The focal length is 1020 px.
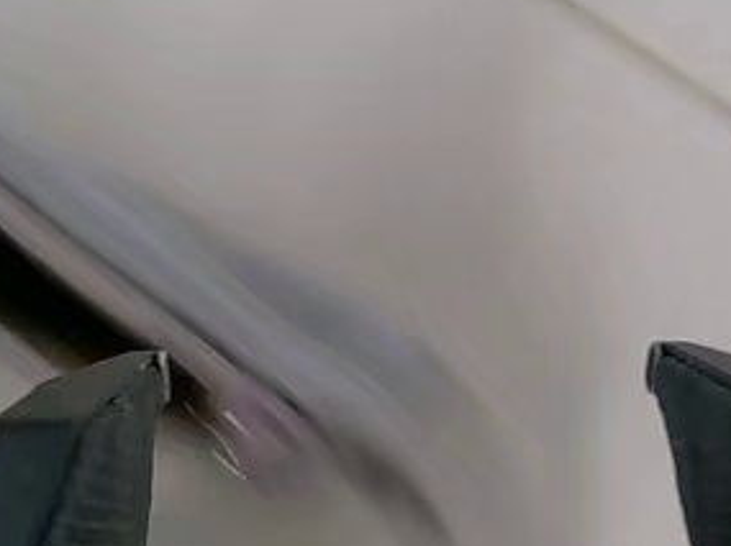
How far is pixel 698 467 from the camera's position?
0.091 meters

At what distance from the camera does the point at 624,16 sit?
31.4 centimetres

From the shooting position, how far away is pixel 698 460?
3.59 inches

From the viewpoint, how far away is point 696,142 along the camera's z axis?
0.915 feet

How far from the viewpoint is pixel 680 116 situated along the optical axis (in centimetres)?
28.5
